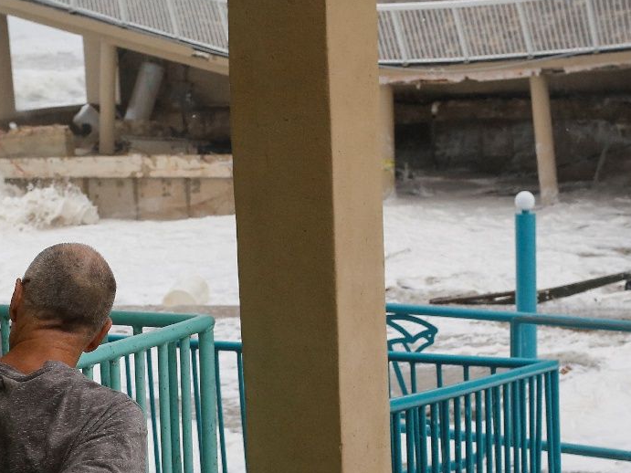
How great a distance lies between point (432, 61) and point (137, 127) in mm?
6102

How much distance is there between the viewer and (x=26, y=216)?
21.2m

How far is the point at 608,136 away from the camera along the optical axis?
24.1 m

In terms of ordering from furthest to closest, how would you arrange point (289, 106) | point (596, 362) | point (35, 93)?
1. point (35, 93)
2. point (596, 362)
3. point (289, 106)

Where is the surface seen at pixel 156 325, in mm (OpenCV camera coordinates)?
(-455, 254, 3889)

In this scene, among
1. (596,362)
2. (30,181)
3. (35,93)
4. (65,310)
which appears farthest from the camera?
(35,93)

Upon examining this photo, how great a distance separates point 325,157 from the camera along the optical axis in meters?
3.50

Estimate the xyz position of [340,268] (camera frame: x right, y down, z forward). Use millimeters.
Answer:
(63, 85, 3566)

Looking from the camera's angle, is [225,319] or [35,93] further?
[35,93]

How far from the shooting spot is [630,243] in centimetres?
1767

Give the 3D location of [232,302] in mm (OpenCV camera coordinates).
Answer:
(-902, 718, 14798)

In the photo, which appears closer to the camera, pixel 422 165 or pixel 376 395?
pixel 376 395

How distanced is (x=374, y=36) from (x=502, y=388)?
189 centimetres

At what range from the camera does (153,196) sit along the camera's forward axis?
21898 mm

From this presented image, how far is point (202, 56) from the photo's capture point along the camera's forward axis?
2250 cm

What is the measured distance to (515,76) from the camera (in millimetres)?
21151

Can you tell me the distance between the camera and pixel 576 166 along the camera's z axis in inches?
952

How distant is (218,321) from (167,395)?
9.85m

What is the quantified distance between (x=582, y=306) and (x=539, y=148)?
8243 millimetres

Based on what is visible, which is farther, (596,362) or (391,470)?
(596,362)

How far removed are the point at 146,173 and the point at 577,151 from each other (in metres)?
7.63

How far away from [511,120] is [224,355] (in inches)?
566

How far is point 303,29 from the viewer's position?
11.5 feet
